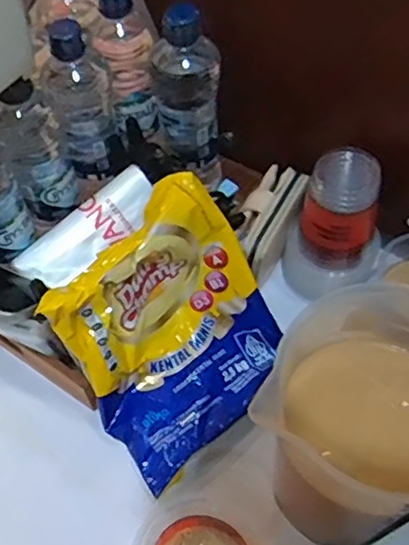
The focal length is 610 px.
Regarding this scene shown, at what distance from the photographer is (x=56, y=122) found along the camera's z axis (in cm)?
58.8

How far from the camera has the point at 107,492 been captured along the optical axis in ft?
1.812

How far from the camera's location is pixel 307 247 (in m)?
0.624

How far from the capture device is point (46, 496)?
1.834 feet

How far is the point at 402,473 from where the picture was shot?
0.413 meters

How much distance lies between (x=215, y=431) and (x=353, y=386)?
0.533ft

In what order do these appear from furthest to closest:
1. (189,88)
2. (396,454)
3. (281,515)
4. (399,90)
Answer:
(399,90) > (189,88) > (281,515) > (396,454)

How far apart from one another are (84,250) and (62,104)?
135 mm

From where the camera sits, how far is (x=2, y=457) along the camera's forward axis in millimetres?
576

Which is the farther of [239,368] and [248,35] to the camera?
[248,35]

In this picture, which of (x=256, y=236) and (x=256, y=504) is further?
(x=256, y=236)

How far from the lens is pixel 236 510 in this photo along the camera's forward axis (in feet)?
1.771

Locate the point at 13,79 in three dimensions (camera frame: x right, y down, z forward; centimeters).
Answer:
(-15.5, -15.6, 50.6)

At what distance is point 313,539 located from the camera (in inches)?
20.71

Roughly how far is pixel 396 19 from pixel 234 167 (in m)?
0.213

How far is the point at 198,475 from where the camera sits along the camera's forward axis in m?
0.557

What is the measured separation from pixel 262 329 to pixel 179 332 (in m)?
0.082

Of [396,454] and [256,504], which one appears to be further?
[256,504]

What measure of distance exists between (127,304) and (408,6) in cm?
36.2

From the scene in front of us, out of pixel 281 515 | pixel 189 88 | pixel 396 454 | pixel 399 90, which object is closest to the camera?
pixel 396 454

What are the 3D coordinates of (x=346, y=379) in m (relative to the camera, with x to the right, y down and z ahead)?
(0.103, 0.079, 0.451)

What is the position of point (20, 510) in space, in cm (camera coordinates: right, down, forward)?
(-17.5, 22.7, 55.8)

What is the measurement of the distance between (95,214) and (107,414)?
0.635 ft
